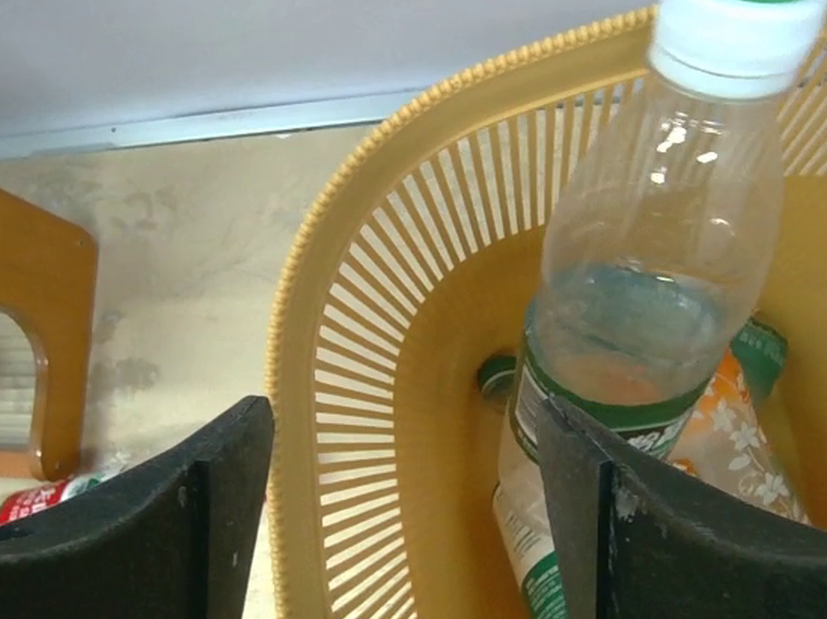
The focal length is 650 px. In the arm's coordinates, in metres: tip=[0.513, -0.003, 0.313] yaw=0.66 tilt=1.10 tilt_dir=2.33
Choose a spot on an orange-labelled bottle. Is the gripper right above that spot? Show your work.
Orange-labelled bottle: pixel (725, 431)
Where the gripper would land: (491, 450)
Error right in the image: about 0.111 m
Error up in the image: about 0.003 m
Image right, in the arm's axes = (cos(yaw), sin(yaw)) = (cos(0.66), sin(0.66)) = (0.790, 0.613)
Image up, in the arm's axes = (-sin(yaw), cos(yaw)) = (-0.613, 0.790)
Move = error right * image right + error up * image up = 0.111 * (0.790, 0.613) + 0.003 * (-0.613, 0.790) = (0.086, 0.070) m
Goal = tip + move = (0.513, -0.003) + (0.086, 0.070) = (0.599, 0.067) m
Distance to move = sqrt(0.086^2 + 0.070^2) = 0.111 m
Lined up (within 0.02 m)? 0.111 >= 0.02, so no
